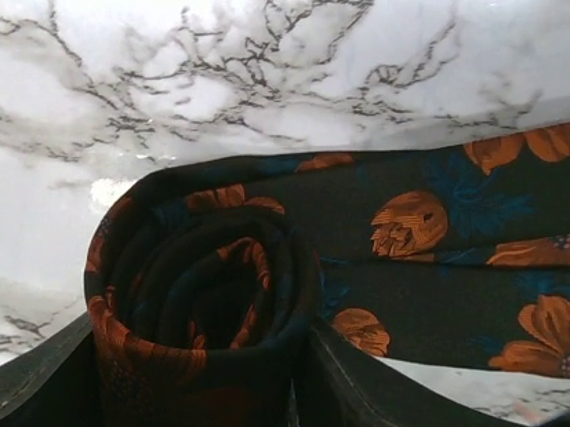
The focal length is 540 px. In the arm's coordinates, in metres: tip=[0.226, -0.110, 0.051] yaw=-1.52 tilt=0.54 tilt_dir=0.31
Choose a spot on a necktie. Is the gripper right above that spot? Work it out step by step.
Necktie: at (503, 252)
Where the gripper would land: (199, 319)
Error right in the picture ≈ 0.088 m
Error up in the picture ≈ 0.012 m
Picture right, in the arm's axes = (cos(yaw), sin(yaw)) = (cos(-1.52), sin(-1.52)) = (0.051, -0.999)
Picture up, in the arm's axes = (-sin(yaw), cos(yaw)) = (0.999, 0.051)
Move = error right × picture right + error up × picture up = 0.088 × (0.051, -0.999) + 0.012 × (0.999, 0.051) = (0.016, -0.087) m
Goal = tip + move = (0.226, -0.110) + (0.016, -0.087) = (0.242, -0.197) m
Length of the move = √(0.016² + (-0.087)²) = 0.088 m
Lined up (within 0.02 m)? 0.088 ≥ 0.02, so no
